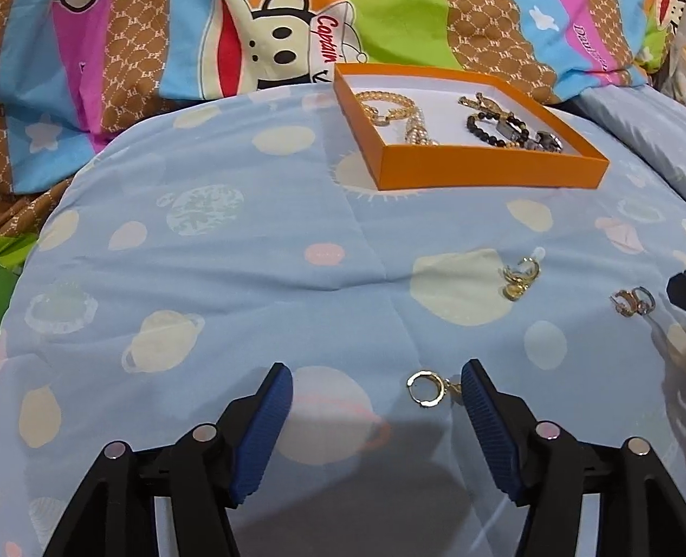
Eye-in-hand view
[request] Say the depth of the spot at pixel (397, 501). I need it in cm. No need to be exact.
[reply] Close to 10 centimeters.
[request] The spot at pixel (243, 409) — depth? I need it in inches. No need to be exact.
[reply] Looks like 3 inches.
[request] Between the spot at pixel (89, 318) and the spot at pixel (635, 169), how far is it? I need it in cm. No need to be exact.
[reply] roughly 52 centimeters
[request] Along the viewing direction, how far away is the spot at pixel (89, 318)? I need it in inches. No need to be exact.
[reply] It's 6 inches away.
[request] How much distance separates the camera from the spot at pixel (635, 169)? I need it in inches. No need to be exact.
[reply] Close to 10 inches.
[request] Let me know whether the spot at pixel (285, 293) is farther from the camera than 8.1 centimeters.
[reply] yes
